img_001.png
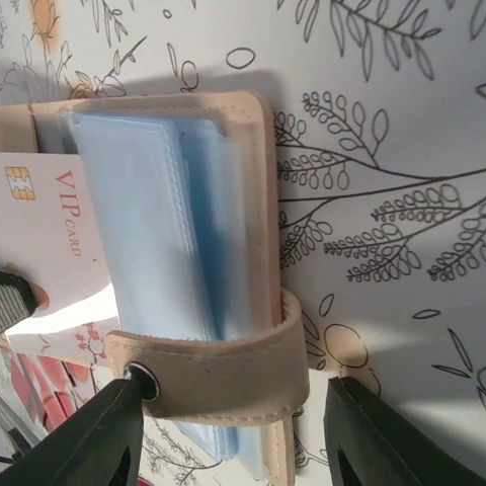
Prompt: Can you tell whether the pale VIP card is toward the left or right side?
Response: Left

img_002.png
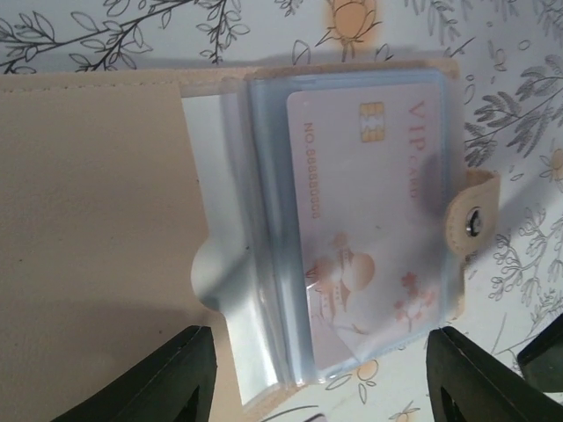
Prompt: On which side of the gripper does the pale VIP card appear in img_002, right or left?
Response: Right

